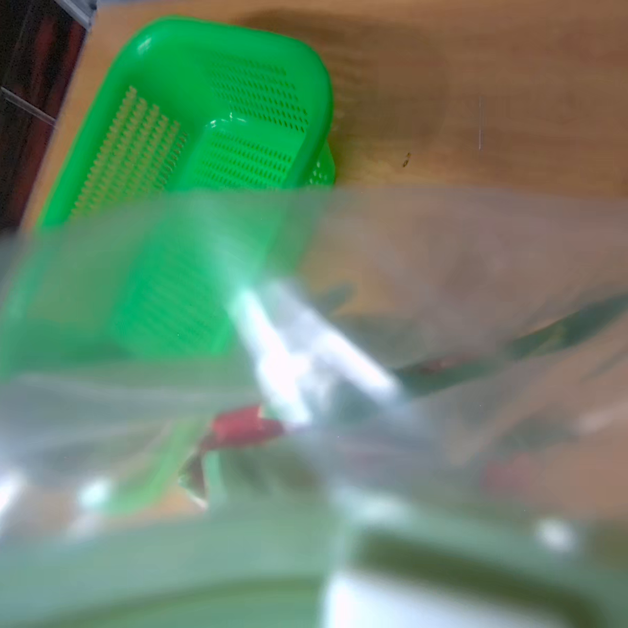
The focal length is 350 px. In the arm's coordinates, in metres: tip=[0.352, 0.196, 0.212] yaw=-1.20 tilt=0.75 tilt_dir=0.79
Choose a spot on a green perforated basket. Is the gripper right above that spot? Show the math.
Green perforated basket: pixel (210, 114)
Spot straight below the gripper: (442, 431)
Error right in the image ≈ -0.251 m
Error up in the image ≈ 0.324 m
Image right, in the arm's axes = (cos(yaw), sin(yaw)) = (cos(-1.20), sin(-1.20)) = (0.362, -0.932)
Image up, in the arm's axes = (-sin(yaw), cos(yaw)) = (0.932, 0.362)
Move = error right × image right + error up × image up = -0.251 × (0.362, -0.932) + 0.324 × (0.932, 0.362) = (0.211, 0.351) m
Goal = tip + move = (0.352, 0.196) + (0.211, 0.351) = (0.563, 0.547) m
Length of the move = √(0.211² + 0.351²) = 0.410 m
Lined up (within 0.02 m)? 0.410 ≥ 0.02, so no
